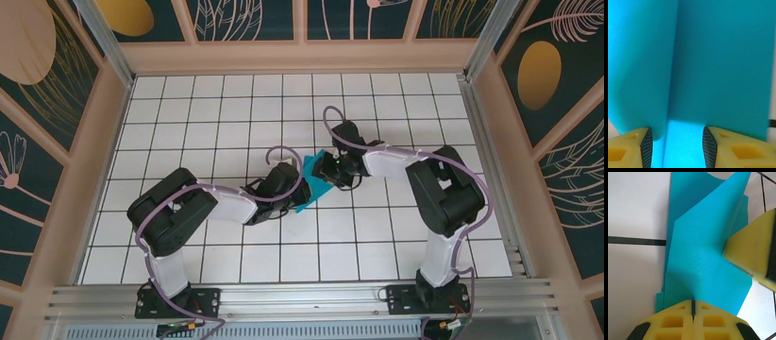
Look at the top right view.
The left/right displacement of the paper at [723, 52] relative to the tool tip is 0.019 meters right.
